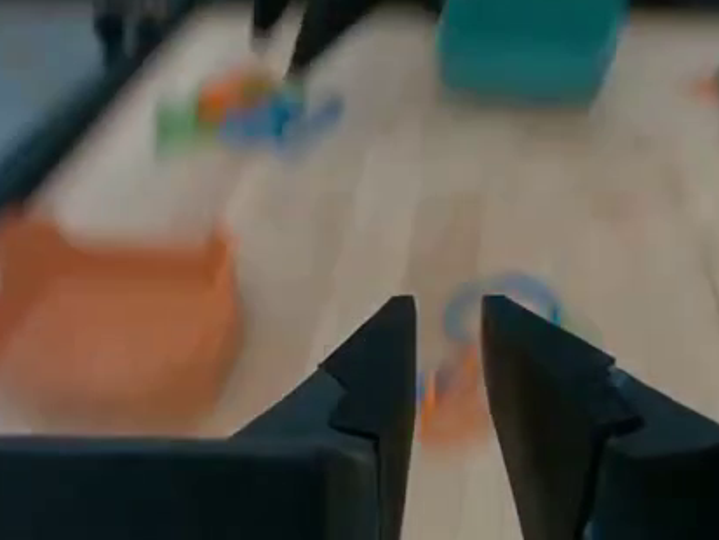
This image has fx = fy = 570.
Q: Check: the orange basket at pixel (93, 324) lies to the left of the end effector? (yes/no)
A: yes
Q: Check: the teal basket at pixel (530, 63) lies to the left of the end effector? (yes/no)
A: no
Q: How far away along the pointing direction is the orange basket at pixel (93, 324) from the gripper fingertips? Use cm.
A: About 20.6 centimetres, forward only.
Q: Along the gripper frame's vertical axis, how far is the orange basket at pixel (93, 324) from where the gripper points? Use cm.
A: Move 11.5 centimetres down.
